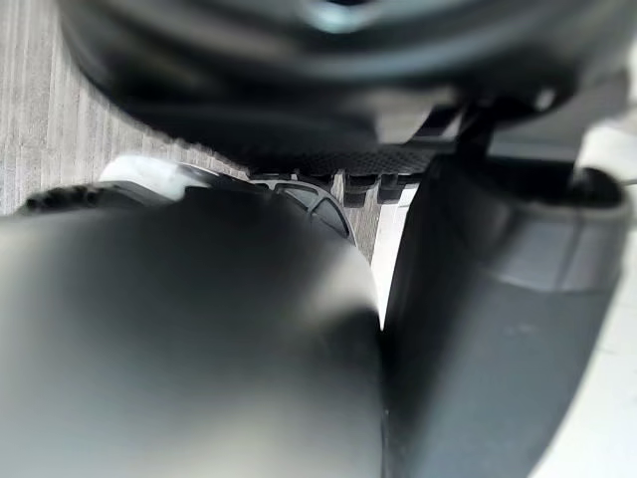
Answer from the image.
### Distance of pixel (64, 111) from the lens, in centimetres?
Around 50.9 cm

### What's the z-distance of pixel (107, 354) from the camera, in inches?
Around 1.9 in

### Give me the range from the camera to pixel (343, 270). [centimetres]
Around 9.6 cm

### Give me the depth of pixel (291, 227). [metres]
Around 0.096 m

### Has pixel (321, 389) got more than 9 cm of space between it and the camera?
No

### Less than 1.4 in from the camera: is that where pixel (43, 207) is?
No

